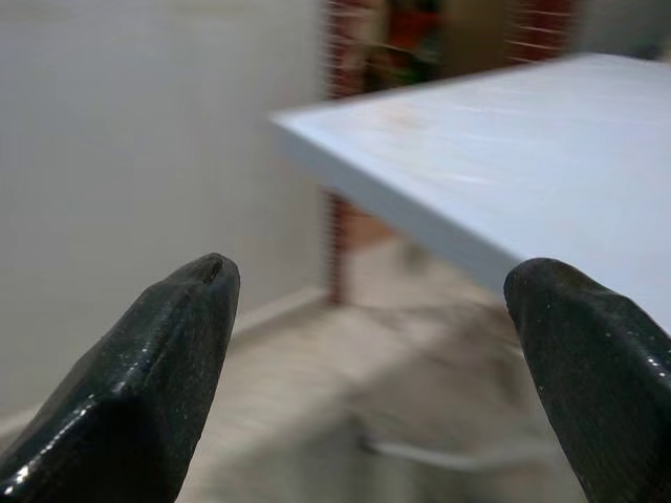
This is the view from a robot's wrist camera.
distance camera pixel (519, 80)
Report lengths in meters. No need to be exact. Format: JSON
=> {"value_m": 0.81}
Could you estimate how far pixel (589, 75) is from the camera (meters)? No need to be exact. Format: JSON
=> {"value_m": 0.83}
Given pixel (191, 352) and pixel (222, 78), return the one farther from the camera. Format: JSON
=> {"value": "pixel (222, 78)"}
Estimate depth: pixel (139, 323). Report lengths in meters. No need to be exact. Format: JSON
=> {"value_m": 0.07}
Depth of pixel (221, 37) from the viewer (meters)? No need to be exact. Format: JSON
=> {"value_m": 0.79}
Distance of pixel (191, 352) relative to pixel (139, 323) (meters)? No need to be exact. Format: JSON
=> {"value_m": 0.01}
